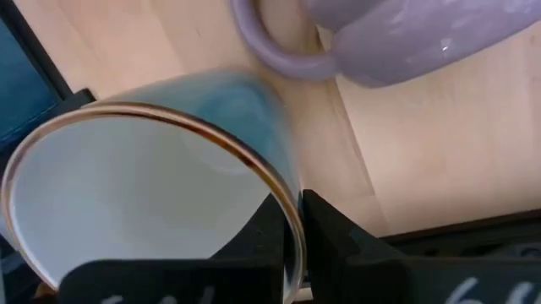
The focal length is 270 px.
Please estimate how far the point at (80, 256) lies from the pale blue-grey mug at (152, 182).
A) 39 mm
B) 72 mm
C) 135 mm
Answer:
A
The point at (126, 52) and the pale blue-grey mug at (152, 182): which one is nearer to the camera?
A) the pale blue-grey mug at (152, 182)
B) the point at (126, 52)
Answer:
A
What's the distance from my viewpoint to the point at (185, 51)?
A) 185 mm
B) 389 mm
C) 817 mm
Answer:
A
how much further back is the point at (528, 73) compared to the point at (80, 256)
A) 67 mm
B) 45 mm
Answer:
B
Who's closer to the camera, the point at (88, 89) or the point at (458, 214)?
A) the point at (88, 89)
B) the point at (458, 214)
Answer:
B
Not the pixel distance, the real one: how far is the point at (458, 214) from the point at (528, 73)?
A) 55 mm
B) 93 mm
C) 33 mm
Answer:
B
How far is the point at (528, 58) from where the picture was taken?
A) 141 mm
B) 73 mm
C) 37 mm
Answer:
A
